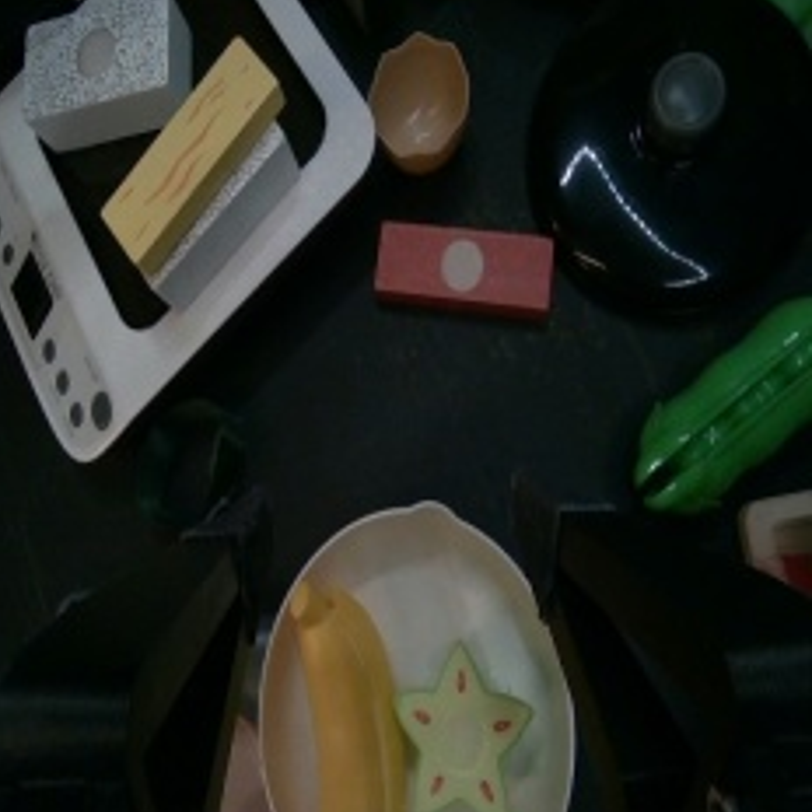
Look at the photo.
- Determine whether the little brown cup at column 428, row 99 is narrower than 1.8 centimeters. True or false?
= false
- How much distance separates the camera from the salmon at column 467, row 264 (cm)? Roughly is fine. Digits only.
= 24
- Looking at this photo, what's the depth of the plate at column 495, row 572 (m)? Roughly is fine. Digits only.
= 0.21
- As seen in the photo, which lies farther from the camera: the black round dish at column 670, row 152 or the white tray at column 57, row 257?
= white tray
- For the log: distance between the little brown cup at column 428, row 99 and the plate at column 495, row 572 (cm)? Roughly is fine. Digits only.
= 16
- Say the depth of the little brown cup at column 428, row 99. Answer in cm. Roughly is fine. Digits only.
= 25
